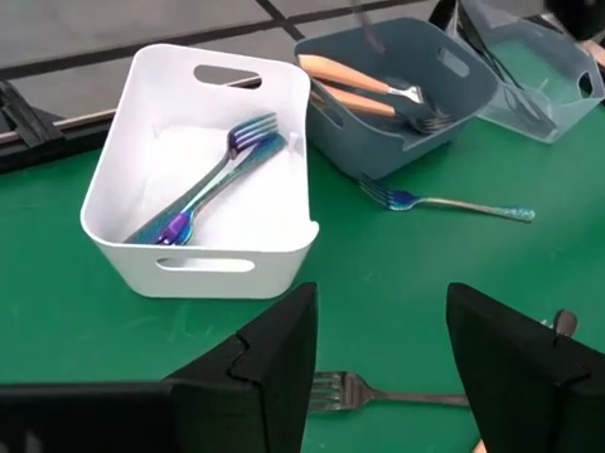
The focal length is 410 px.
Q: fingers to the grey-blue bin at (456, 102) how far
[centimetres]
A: About 41.4 cm straight-line.
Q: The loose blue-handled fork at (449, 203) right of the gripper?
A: yep
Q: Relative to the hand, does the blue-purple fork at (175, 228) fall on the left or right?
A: Confirmed: left.
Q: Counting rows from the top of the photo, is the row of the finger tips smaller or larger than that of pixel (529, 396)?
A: The row number is smaller for the finger tips.
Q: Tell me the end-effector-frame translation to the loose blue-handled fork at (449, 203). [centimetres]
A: You'd move 9.5 cm to the right, 6.1 cm down and 30.7 cm forward.
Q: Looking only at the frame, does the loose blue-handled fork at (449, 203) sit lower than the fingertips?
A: Nope.
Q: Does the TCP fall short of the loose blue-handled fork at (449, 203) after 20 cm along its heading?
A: yep
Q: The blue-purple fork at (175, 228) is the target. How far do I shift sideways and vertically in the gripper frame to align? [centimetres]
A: In the gripper's own frame, pointing the fingers straight at the blue-purple fork at (175, 228) calls for a shift of 13.4 cm to the left and 4.4 cm down.
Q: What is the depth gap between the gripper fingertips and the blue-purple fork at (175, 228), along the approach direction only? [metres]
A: 0.180 m in the pointing direction.
